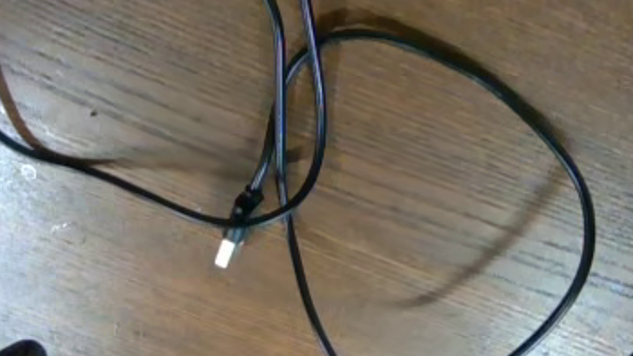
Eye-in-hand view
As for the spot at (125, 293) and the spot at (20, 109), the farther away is the spot at (125, 293).
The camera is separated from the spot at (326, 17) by 18.3 cm.
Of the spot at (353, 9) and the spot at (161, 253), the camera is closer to the spot at (353, 9).
